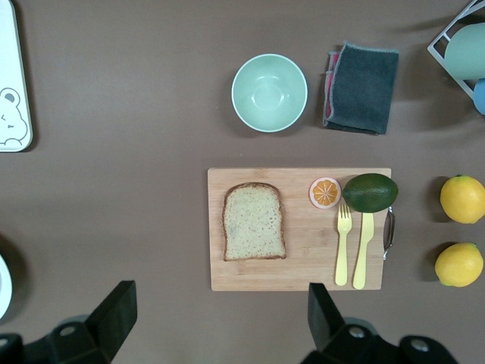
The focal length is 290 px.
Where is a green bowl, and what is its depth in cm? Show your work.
Location: (270, 91)
Edge pixels: (242, 65), (296, 120)
Size in pixels = √((296 − 242)² + (120 − 65)²) = 77 px
Actual size ≈ 12.1 cm
Depth = focal length × actual size ÷ size in pixels = 290 × 12.1 ÷ 77 = 45.6 cm
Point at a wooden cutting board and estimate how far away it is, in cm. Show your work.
Location: (311, 227)
Edge pixels: (299, 168), (300, 290)
Size in pixels = √((300 − 299)² + (290 − 168)²) = 122 px
Actual size ≈ 23.7 cm
Depth = focal length × actual size ÷ size in pixels = 290 × 23.7 ÷ 122 = 56.3 cm
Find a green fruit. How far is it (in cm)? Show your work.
Location: (369, 192)
Edge pixels: (345, 200), (396, 184)
Size in pixels = √((396 − 345)² + (200 − 184)²) = 53 px
Actual size ≈ 8.3 cm
Depth = focal length × actual size ÷ size in pixels = 290 × 8.3 ÷ 53 = 45.4 cm
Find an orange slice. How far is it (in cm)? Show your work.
Location: (326, 192)
Edge pixels: (325, 177), (325, 208)
Size in pixels = 208 − 177 = 31 px
Actual size ≈ 5.5 cm
Depth = focal length × actual size ÷ size in pixels = 290 × 5.5 ÷ 31 = 51.5 cm
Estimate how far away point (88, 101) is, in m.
0.520
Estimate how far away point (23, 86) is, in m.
0.512
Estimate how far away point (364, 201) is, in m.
0.477
